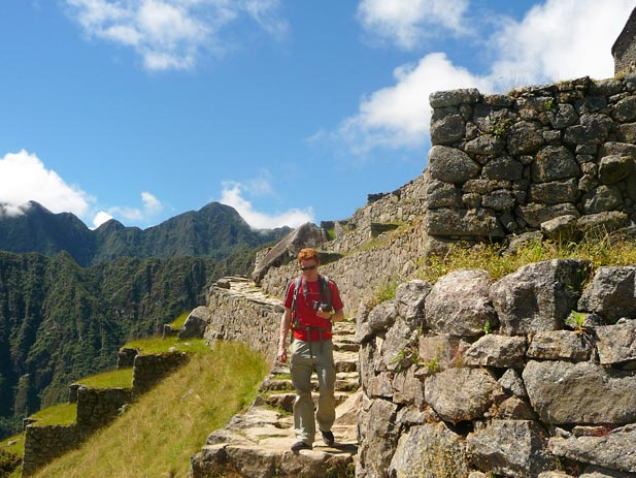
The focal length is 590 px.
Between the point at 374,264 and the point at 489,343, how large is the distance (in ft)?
31.6

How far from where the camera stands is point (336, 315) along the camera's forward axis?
5.80 metres

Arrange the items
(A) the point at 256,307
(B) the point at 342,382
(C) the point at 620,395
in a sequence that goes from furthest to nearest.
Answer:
(A) the point at 256,307 > (B) the point at 342,382 > (C) the point at 620,395

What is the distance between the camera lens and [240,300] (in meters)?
16.9

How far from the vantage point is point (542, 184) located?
6.25 m

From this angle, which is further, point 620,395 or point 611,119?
point 611,119

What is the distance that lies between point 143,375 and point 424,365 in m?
13.6

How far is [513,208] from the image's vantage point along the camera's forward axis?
6332mm

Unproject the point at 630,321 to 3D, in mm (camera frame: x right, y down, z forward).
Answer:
(1680, 444, 3119)

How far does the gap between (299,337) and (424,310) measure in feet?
5.87

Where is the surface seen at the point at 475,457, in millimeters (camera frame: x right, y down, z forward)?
(983, 1361, 3650)

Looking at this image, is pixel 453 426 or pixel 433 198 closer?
pixel 453 426

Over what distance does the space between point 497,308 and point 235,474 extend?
352cm

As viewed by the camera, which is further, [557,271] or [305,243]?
[305,243]

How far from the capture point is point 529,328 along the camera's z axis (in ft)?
11.5

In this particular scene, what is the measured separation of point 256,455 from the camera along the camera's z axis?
583 cm

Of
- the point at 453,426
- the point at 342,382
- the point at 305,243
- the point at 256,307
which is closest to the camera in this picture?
the point at 453,426

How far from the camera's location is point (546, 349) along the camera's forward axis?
133 inches

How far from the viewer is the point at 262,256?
2675 cm

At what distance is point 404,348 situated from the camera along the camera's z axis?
4589 millimetres

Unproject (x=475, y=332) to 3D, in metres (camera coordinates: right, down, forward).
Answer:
(1.04, 0.62, 3.85)

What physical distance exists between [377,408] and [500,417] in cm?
146

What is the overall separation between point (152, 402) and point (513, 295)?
41.9 feet
